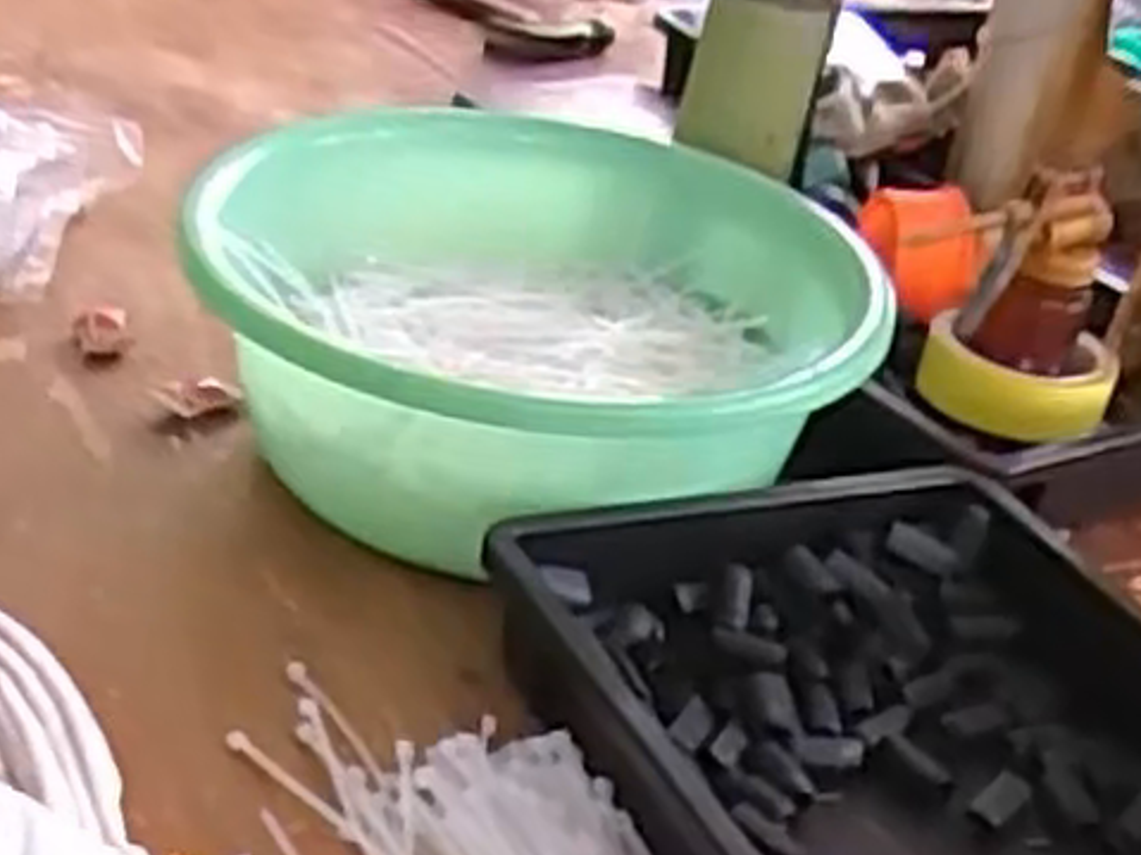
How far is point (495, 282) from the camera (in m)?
0.754
